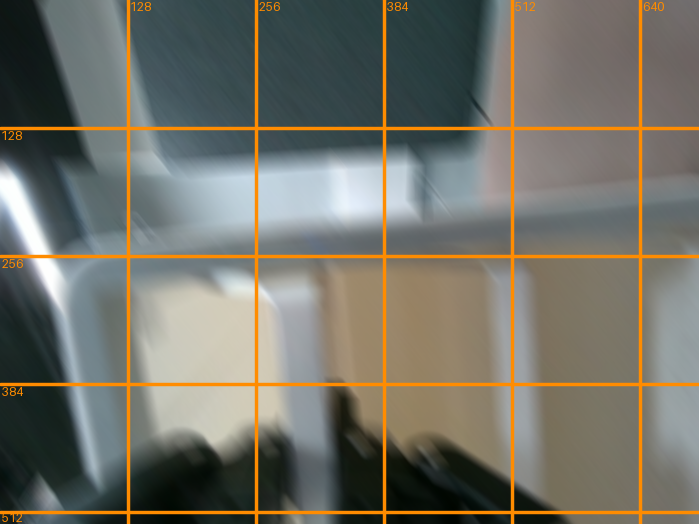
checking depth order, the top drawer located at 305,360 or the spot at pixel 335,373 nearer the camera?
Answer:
the top drawer located at 305,360
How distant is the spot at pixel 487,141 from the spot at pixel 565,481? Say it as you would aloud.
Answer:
forty-six centimetres
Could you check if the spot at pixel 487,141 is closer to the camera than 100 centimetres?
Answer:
yes
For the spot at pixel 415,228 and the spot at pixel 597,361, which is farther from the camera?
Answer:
the spot at pixel 597,361
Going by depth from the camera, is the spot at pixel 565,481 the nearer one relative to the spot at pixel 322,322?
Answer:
no
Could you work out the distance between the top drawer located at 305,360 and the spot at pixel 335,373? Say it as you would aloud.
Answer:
four centimetres
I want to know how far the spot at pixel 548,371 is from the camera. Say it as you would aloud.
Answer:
seventeen centimetres
